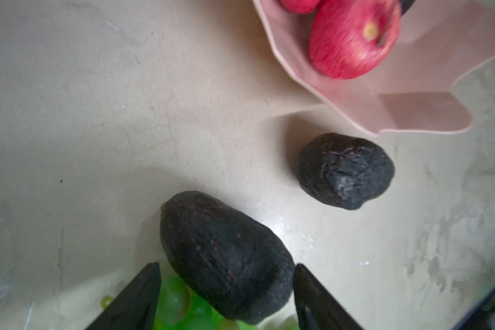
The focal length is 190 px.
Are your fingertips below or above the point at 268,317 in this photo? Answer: above
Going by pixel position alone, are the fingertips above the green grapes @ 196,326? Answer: yes
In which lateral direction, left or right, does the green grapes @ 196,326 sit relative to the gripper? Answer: left
